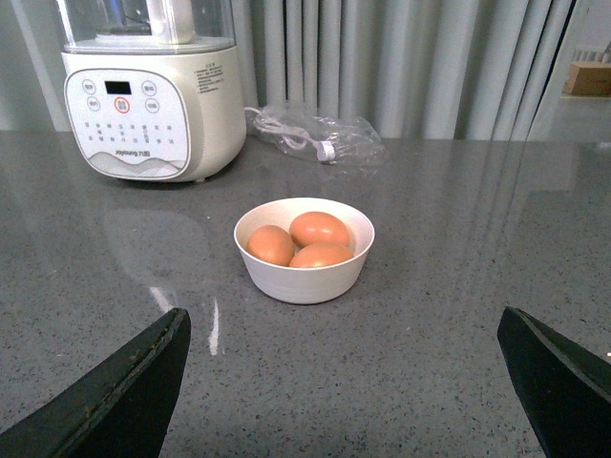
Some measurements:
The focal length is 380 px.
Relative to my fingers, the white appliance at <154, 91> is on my left.
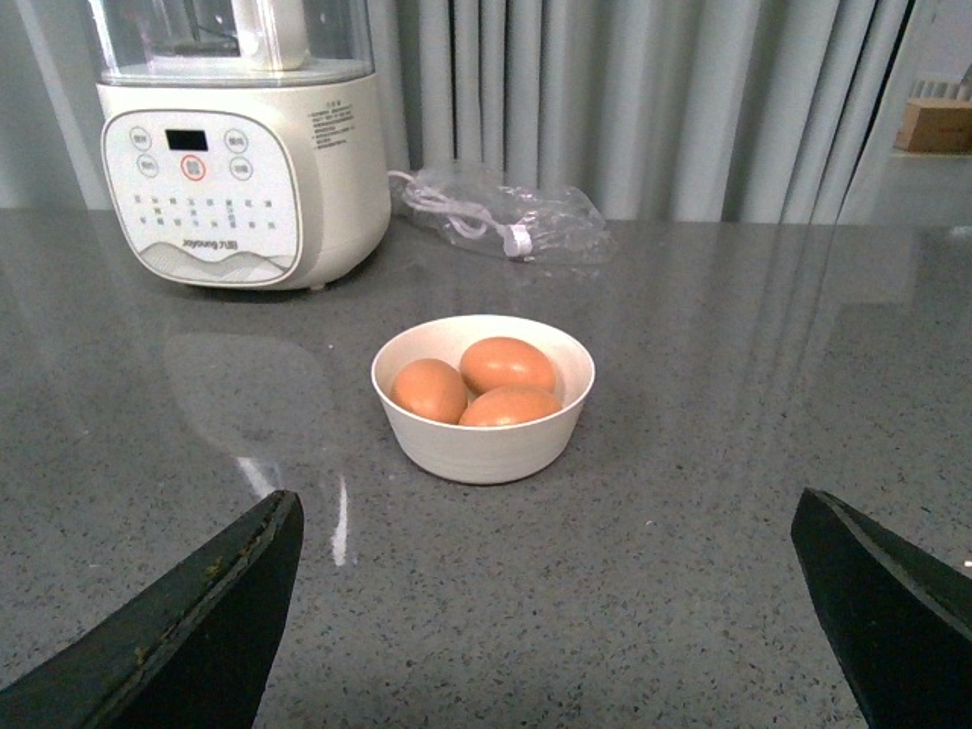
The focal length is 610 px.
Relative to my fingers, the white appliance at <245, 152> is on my left.
